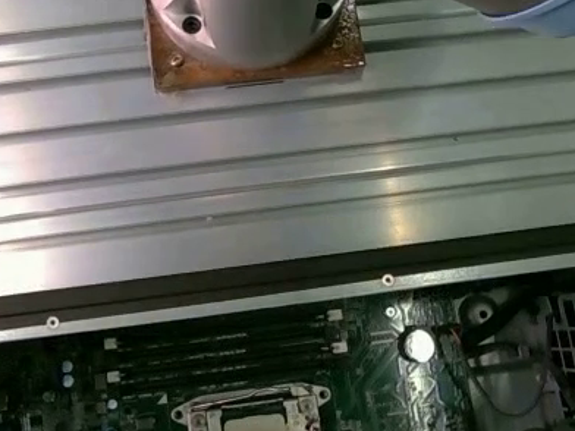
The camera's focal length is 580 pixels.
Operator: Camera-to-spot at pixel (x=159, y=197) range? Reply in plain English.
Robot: Somewhere near 41.4 centimeters.
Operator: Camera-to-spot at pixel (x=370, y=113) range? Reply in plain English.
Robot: Somewhere near 44.2 centimeters.
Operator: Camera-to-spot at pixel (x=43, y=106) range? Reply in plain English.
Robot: Somewhere near 41.7 centimeters.
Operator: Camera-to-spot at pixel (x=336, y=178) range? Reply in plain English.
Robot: Somewhere near 43.0 centimeters.
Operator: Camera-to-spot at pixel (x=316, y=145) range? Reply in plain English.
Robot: Somewhere near 43.4 centimeters.
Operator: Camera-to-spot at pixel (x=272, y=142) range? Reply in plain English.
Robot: Somewhere near 43.0 centimeters.
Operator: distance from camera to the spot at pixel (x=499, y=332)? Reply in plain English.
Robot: The depth is 41.4 centimeters.
